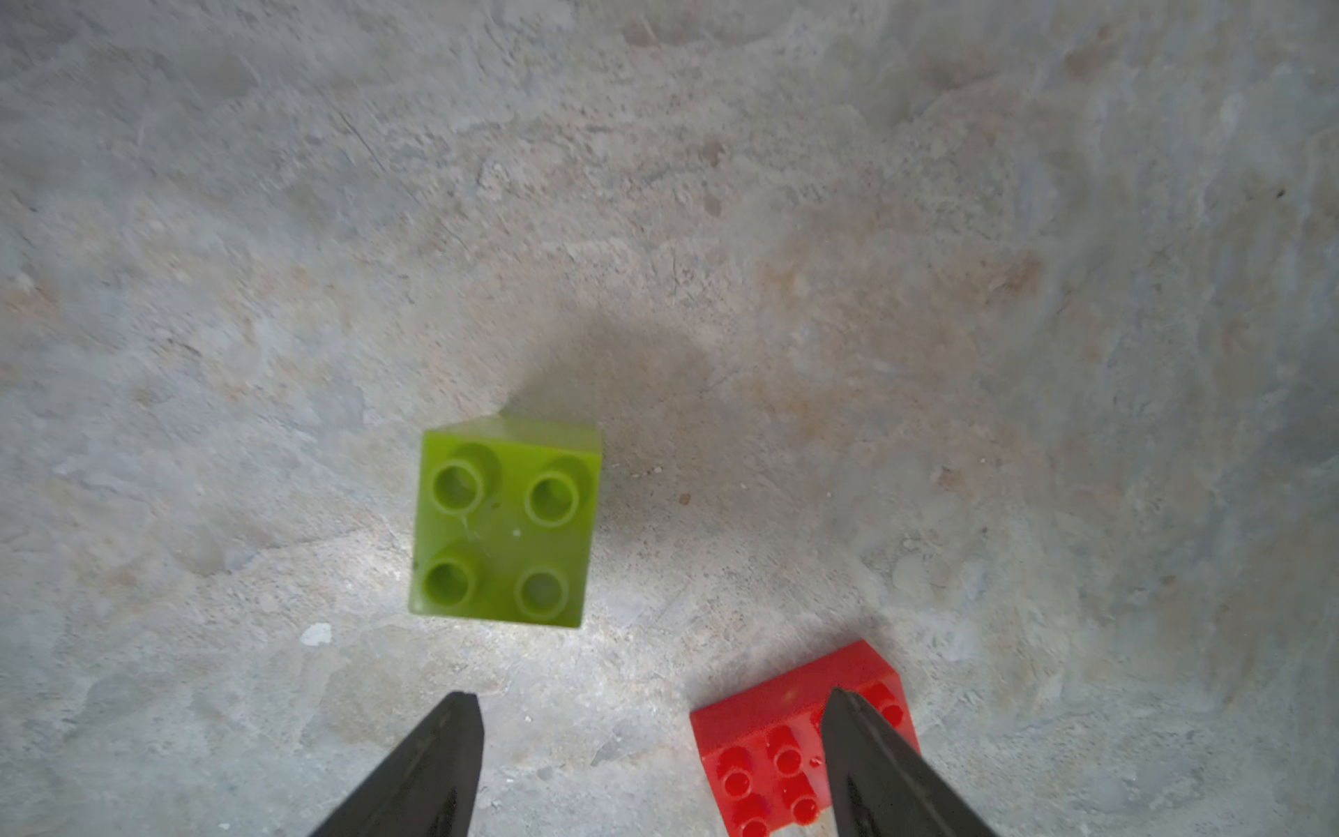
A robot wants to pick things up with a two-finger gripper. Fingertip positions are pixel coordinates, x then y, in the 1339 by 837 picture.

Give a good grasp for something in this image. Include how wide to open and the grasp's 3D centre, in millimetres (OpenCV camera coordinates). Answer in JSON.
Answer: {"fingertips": [[409, 482], [642, 511]], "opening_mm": 57, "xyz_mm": [-30, 12, 116]}

